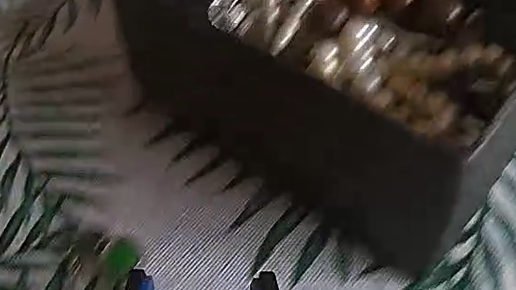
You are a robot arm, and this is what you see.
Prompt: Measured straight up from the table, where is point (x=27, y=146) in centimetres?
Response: 0.0

